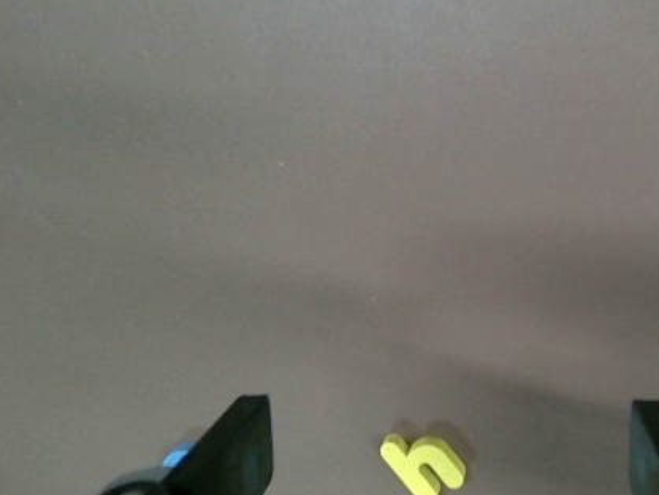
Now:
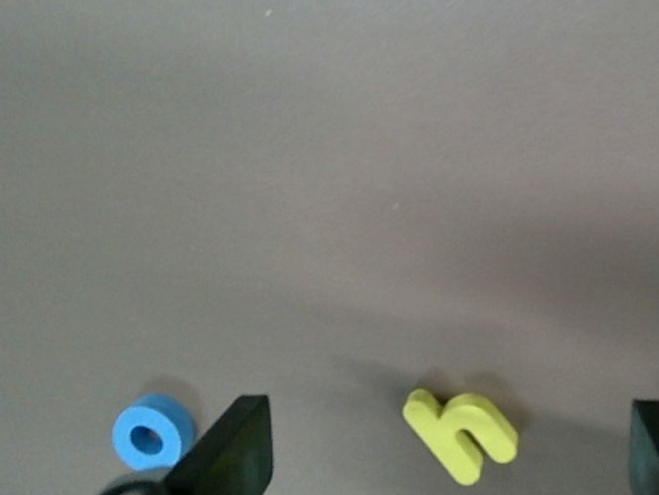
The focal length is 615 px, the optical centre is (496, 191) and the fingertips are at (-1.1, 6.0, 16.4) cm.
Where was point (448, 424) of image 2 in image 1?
[414, 459]
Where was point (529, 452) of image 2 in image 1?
[476, 481]
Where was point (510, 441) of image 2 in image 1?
[459, 472]
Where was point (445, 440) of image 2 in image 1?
[412, 471]
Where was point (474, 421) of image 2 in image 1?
[433, 457]
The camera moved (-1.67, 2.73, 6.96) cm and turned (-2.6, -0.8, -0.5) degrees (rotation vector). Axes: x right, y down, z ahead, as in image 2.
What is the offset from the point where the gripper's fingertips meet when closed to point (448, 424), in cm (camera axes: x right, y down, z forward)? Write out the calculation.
Match in image 1: (414, 459)
Lens distortion: small
Without the rotation = (414, 459) rotated by (2.6, 0.8, 0.5) degrees = (422, 425)
Shift in x = 422 − 448 = -26 px
Pixels from centre = 422 − 496 = -74 px
Depth = (focal length × move right − pixels from centre × move ahead) ÷ shift = (615 × (-1.67) − (-74) × 6.96) ÷ (-26) = (-1027.05 − (-515.04)) ÷ (-26) = -512.01 ÷ (-26) = 19.7 cm
Right of the camera = (x − centre x) × depth ÷ focal length = (448 − 496) × 19.7 ÷ 615 = -1.5 cm
Down from the camera = (y − centre y) × depth ÷ focal length = (424 − 191) × 19.7 ÷ 615 = 7.5 cm
From the fingertips = (right, down, depth) − fingertips = (-1.5, 7.5, 19.7) − (-1.1, 6.0, 16.4) = (-0.4, 1.5, 3.3) cm
Would closing now pinch that exact spot? no
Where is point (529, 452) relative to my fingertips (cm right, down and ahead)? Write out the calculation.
Match in image 1: (476, 481)
Lens distortion: small
Without the rotation = (476, 481) rotated by (2.6, 0.8, 0.5) degrees = (483, 447)
Shift in x = 483 − 529 = -46 px
Pixels from centre = 483 − 496 = -13 px
Depth = (focal length × move right − pixels from centre × move ahead) ÷ shift = (615 × (-1.67) − (-13) × 6.96) ÷ (-46) = (-1027.05 − (-90.48)) ÷ (-46) = -936.57 ÷ (-46) = 20.4 cm
Right of the camera = (x − centre x) × depth ÷ focal length = (529 − 496) × 20.4 ÷ 615 = 1.1 cm
Down from the camera = (y − centre y) × depth ÷ focal length = (452 − 191) × 20.4 ÷ 615 = 8.7 cm
From the fingertips = (right, down, depth) − fingertips = (1.1, 8.7, 20.4) − (-1.1, 6.0, 16.4) = (2.2, 2.7, 4.0) cm
Would closing now pinch that exact spot? no
